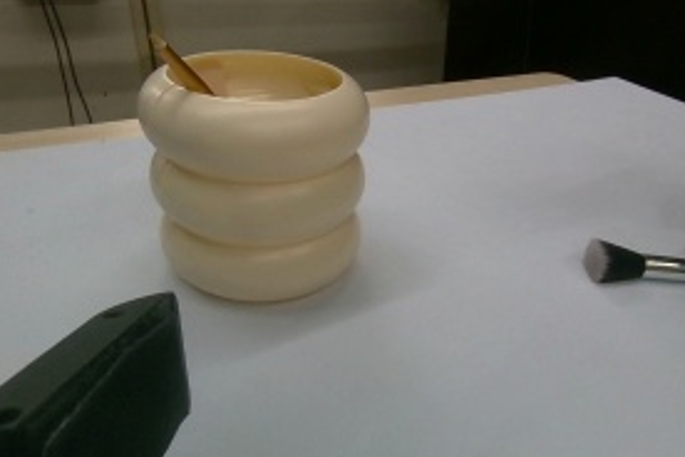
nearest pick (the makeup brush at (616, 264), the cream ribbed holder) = the cream ribbed holder
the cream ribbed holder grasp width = 9.7 centimetres
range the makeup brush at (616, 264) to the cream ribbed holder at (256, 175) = 20.3 centimetres
